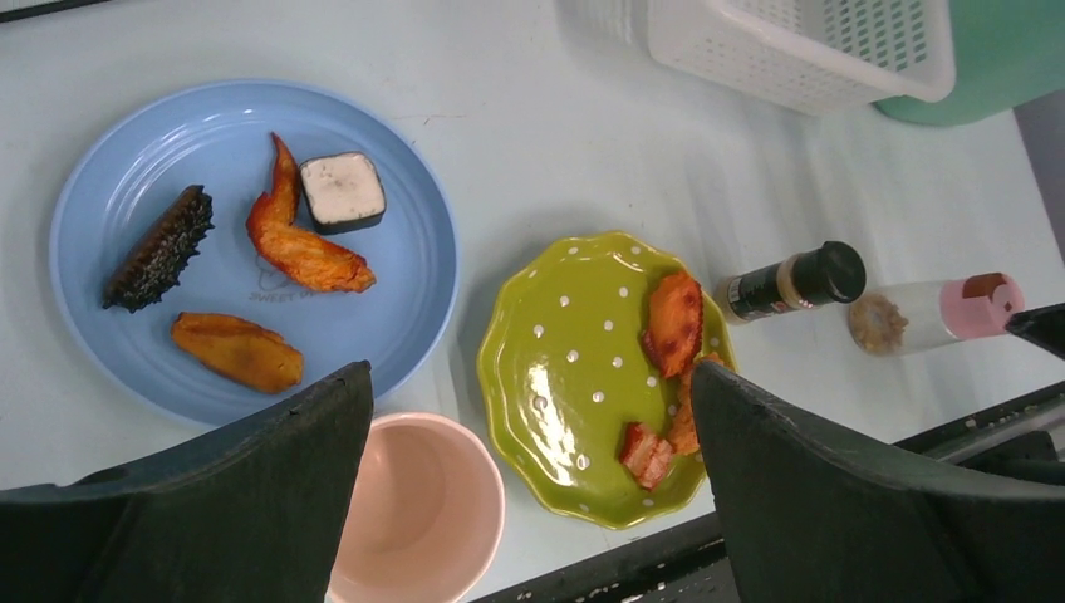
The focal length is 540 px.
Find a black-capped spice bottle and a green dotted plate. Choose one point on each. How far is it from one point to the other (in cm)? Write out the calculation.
Black-capped spice bottle: at (791, 283), depth ≈ 36.0 cm
Green dotted plate: at (565, 377), depth ≈ 36.1 cm
Offset in the image plane ≈ 16.4 cm
Depth offset = 36.1 - 36.0 = 0.1 cm
Distance = sqrt(offset in the image plane^2 + depth offset^2) = sqrt(16.4^2 + 0.1^2) = 16.4 cm
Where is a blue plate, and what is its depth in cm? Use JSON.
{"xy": [126, 163], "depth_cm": 27.9}
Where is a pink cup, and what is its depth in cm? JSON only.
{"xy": [415, 503], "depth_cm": 31.3}
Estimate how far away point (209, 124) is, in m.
0.302
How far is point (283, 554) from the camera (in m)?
0.096
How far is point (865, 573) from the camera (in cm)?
7.0
